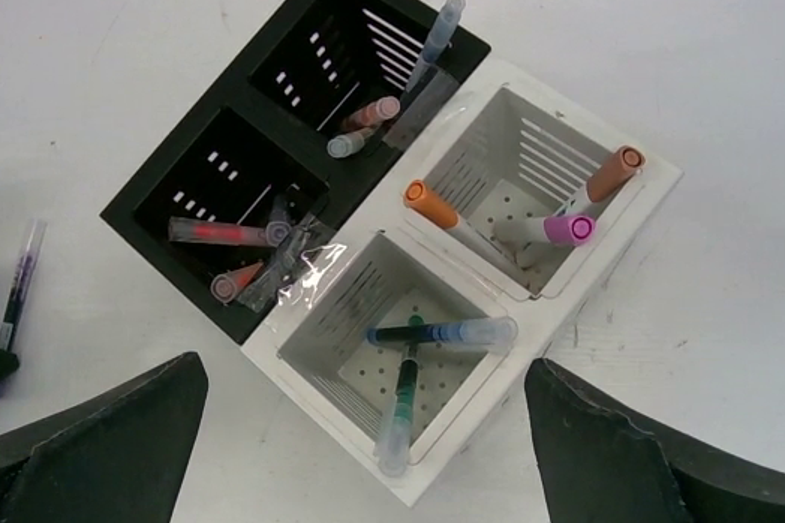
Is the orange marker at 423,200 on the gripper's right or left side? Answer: Right
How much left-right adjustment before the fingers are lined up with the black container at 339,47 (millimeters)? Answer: 24 mm to the left
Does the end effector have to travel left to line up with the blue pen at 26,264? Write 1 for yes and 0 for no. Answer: 1
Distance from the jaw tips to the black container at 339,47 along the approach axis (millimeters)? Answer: 255 mm
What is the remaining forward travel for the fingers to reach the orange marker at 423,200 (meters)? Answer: 0.123 m
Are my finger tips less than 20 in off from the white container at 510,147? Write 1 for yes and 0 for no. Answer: 1
